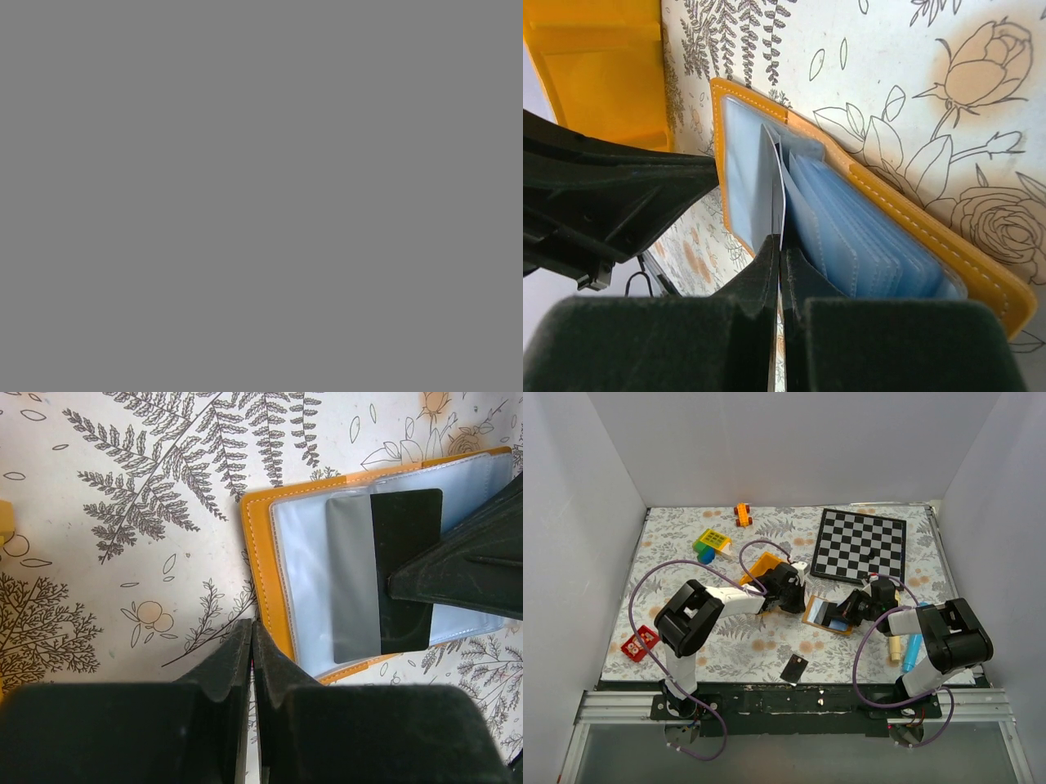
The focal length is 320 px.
So how far away from us is the shared card holder at (260, 572) in this picture in inches? Leave out the unit.
Answer: 5.7
What's the z-distance of the credit card at (404, 568) from the camera in inches? Leave out the unit.
Answer: 6.1
Depth estimate for the spot at pixel (269, 641), please. Use inches. Leave out the unit.
Answer: 4.5
Taking 13 inches as the threshold, is the spot at pixel (149, 570) beyond it from the camera? Yes or no?
Answer: no
Check whether the distance from the camera to the spot at pixel (496, 420) is below 5 inches. Yes or no?
Answer: no
